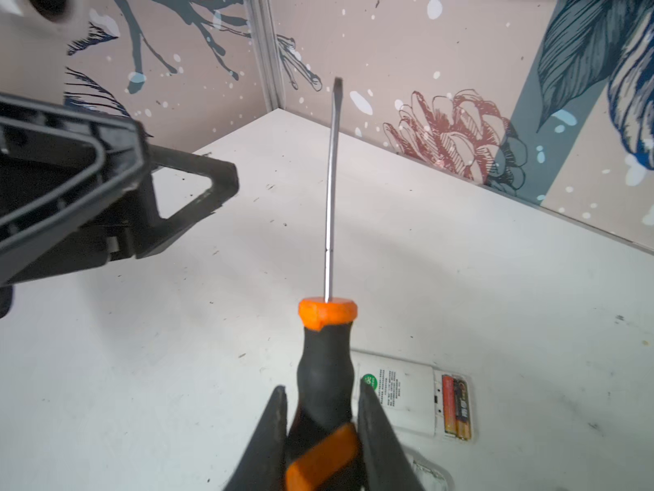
[request] Could you tell me how far apart point 465,356 and point 232,358 really are? Tell me briefly.
[reply] Straight-line distance, point 465,356 to point 232,358: 24.6 cm.
[request] How far from the camera would you say point 267,266 is? Tell me briefly.
[reply] The camera depth at point 267,266 is 37.8 cm.
[request] Using depth, how far is point 641,284 from point 415,296? Tell me briefly.
[reply] The estimated distance from point 415,296 to point 641,284 is 25.6 cm.
[request] Tell me how far into the scene point 641,284 sits, measured from the camera. Tell me briefly.
[reply] Point 641,284 has a depth from the camera of 32.1 cm.
[request] Nearer to camera: point 465,356, or point 415,296? Answer in a sentence.
[reply] In the comparison between point 465,356 and point 415,296, the closer to the camera is point 465,356.
[request] Report the depth value at point 331,378. Answer in a sentence.
[reply] From the viewpoint of this photo, point 331,378 is 8.3 cm away.
[request] i need the depth for point 232,358
Tell me briefly.
[reply] Measured from the camera, point 232,358 is 30.1 cm away.
[request] What's the range from the camera to point 478,302? Tell me briefly.
[reply] Point 478,302 sits 32.2 cm from the camera.
